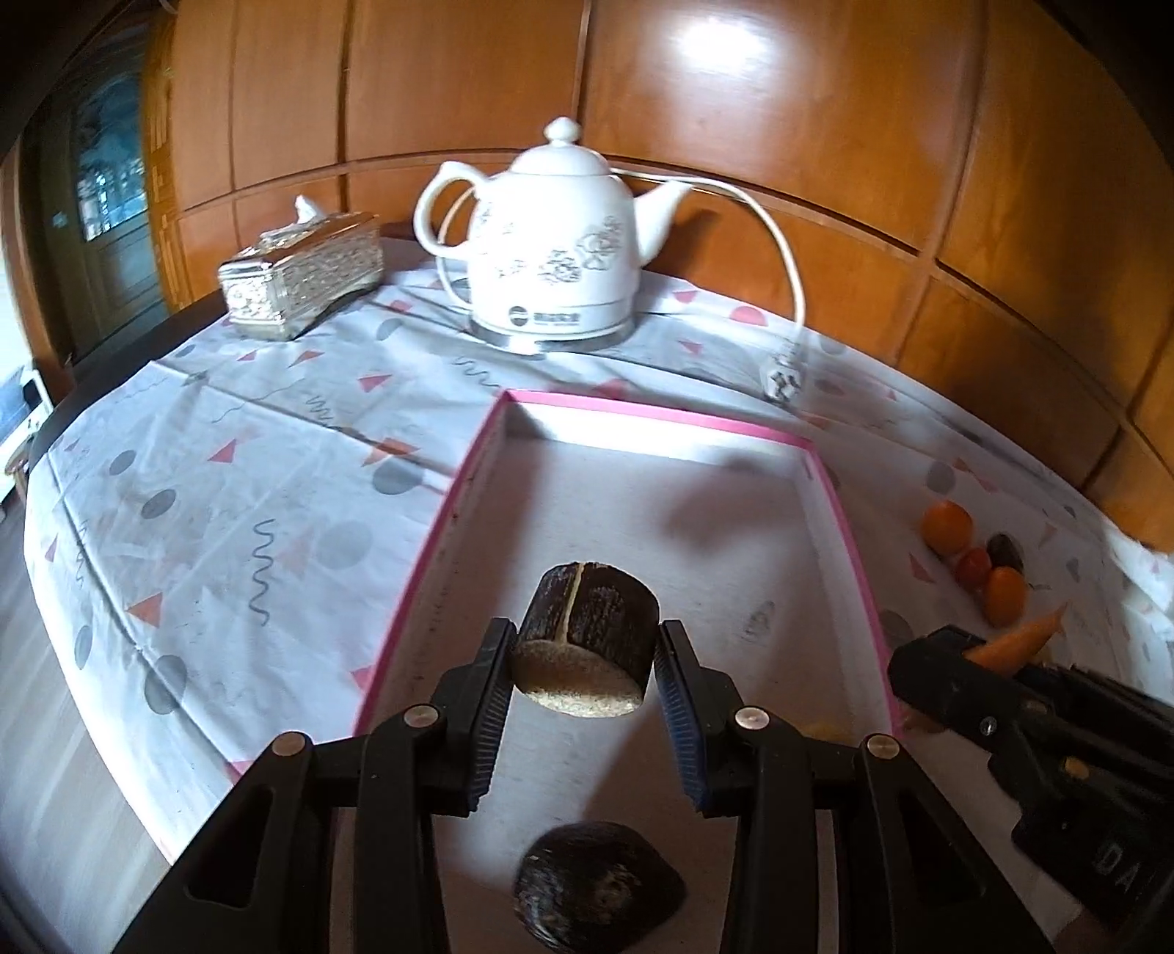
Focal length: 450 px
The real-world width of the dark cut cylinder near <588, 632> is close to 32 millimeters.
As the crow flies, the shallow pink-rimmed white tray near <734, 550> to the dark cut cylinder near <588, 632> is 139 millimeters.
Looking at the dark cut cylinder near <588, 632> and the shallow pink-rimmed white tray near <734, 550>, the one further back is the shallow pink-rimmed white tray.
